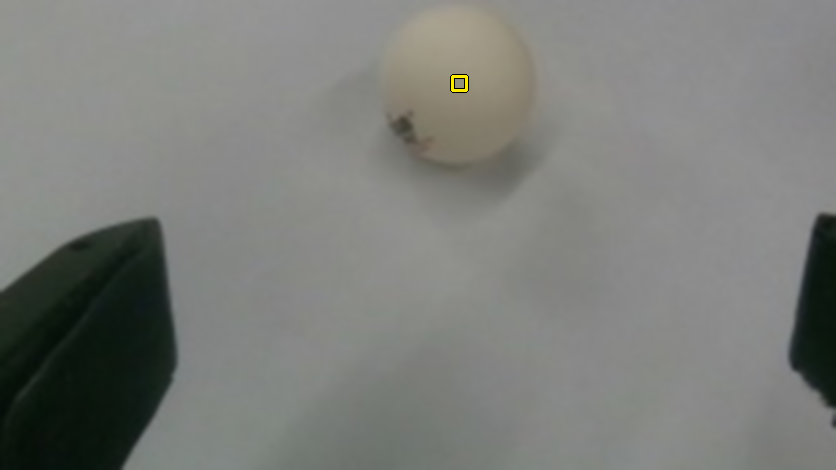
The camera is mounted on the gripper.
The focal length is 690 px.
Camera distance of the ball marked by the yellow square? ~159 millimeters.
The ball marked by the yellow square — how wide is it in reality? ~38 millimeters.
